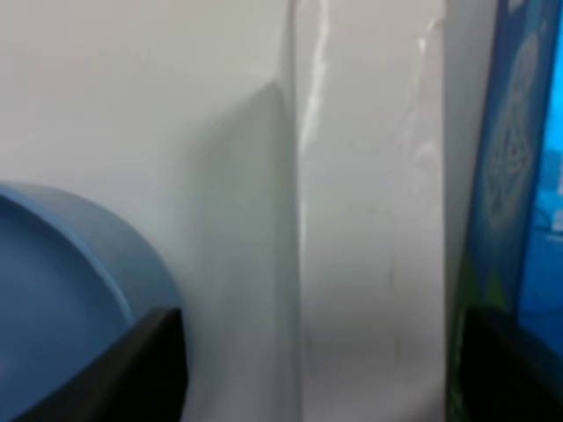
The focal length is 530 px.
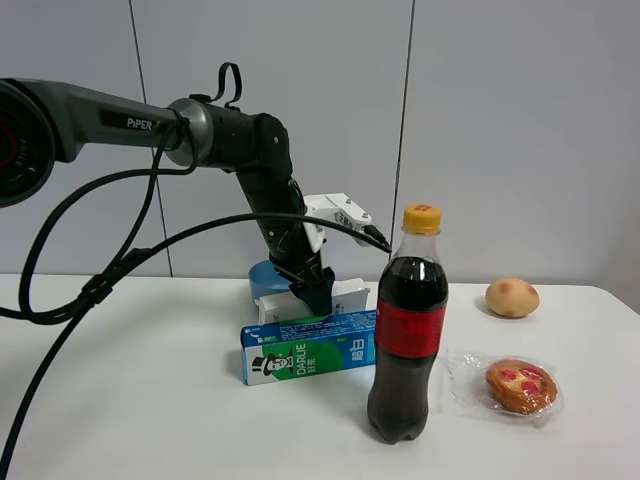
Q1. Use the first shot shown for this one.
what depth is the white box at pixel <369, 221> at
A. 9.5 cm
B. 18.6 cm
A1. A

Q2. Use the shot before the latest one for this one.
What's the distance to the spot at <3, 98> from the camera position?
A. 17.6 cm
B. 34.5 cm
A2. A

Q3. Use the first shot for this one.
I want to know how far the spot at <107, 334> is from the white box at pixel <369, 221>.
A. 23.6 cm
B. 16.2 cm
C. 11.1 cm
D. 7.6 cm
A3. C

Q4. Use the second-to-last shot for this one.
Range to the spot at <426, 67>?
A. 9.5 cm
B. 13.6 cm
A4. A

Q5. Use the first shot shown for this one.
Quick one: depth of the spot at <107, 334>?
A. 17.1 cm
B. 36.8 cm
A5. A

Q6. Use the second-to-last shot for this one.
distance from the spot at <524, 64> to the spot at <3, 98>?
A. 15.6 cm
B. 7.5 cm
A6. A

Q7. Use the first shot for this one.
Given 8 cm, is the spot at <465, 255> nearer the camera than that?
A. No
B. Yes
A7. A

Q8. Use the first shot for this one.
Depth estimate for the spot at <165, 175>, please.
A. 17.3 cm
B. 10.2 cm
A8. A

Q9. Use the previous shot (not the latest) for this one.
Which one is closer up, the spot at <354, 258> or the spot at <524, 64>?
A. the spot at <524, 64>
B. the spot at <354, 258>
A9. B

